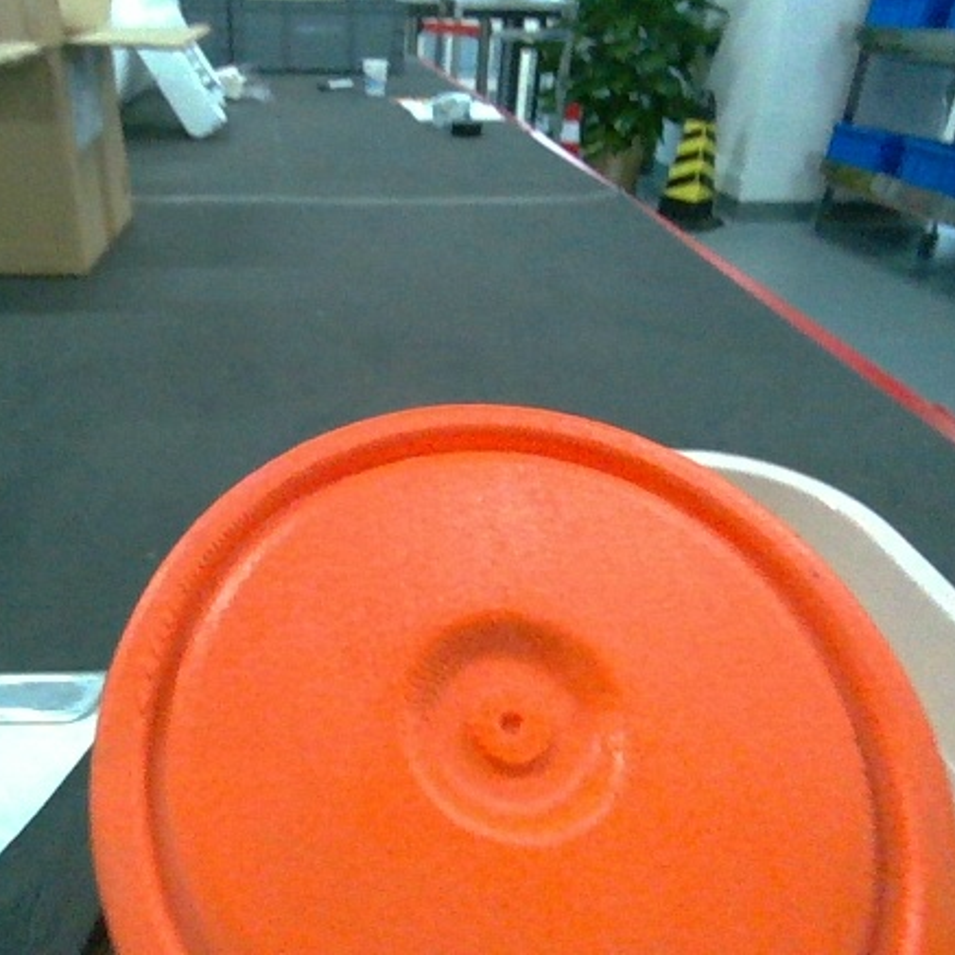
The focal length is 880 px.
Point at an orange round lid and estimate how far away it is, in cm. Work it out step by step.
Location: (481, 682)
Edges: (108, 680), (905, 680)
Size in the image = 905 - 108 = 797 px
Physical size: about 5.8 cm
Depth = focal length * physical size / size in the image = 880 * 5.8 / 797 = 6.4 cm
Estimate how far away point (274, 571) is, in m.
0.068
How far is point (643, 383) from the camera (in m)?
0.797
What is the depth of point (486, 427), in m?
0.069
